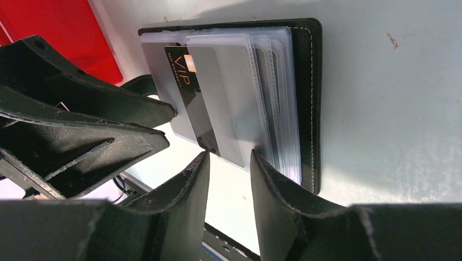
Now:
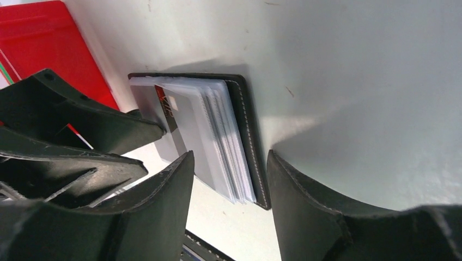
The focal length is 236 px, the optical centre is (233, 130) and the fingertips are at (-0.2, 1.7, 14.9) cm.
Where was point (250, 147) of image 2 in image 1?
[310, 117]
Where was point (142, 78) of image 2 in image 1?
[157, 33]
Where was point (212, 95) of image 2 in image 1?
[268, 48]
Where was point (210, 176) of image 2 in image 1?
[240, 156]
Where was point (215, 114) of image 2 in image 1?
[268, 74]
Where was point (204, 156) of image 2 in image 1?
[234, 132]
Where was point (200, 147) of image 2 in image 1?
[229, 120]
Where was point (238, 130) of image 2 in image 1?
[295, 95]
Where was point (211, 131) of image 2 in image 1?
[258, 97]
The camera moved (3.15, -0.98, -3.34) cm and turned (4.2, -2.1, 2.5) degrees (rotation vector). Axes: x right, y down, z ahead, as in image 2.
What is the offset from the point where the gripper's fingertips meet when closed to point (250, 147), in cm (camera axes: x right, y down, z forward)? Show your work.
In image 1: (310, 117)
Lens distortion: small
Corrected for the turn = (310, 117) rotated by (-4.2, 2.1, -2.5) degrees = (319, 131)
Shift in x = 319 − 250 = 69 px
Pixels from centre = 319 − 233 = 86 px
Depth = (focal length × move right − pixels from centre × move ahead) ÷ shift = (236 × 3.15 − 86 × (-3.34)) ÷ 69 = (743.4 − (-287.24)) ÷ 69 = 1030.64 ÷ 69 = 14.9 cm
Right of the camera = (x − centre x) × depth ÷ focal length = (250 − 233) × 14.9 ÷ 236 = 1.1 cm
Down from the camera = (y − centre y) × depth ÷ focal length = (147 − 130) × 14.9 ÷ 236 = 1.1 cm
Offset = (right, down, depth) − fingertips = (1.1, 1.1, 14.9) − (-0.2, 1.7, 14.9) = (1.3, -0.6, 0.0) cm
Would the fingertips close on that exact spot? yes
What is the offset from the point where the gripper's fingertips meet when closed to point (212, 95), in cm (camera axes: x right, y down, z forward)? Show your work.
In image 1: (268, 48)
Lens distortion: small
Corrected for the turn = (268, 48) rotated by (-4.2, 2.1, -2.5) degrees = (273, 65)
Shift in x = 273 − 212 = 61 px
Pixels from centre = 273 − 233 = 40 px
Depth = (focal length × move right − pixels from centre × move ahead) ÷ shift = (236 × 3.15 − 40 × (-3.34)) ÷ 61 = (743.4 − (-133.6)) ÷ 61 = 877 ÷ 61 = 14.4 cm
Right of the camera = (x − centre x) × depth ÷ focal length = (212 − 233) × 14.4 ÷ 236 = -1.3 cm
Down from the camera = (y − centre y) × depth ÷ focal length = (95 − 130) × 14.4 ÷ 236 = -2.1 cm
Offset = (right, down, depth) − fingertips = (-1.3, -2.1, 14.4) − (-0.2, 1.7, 14.9) = (-1.1, -3.8, -0.5) cm
Would the fingertips close on that exact spot? no
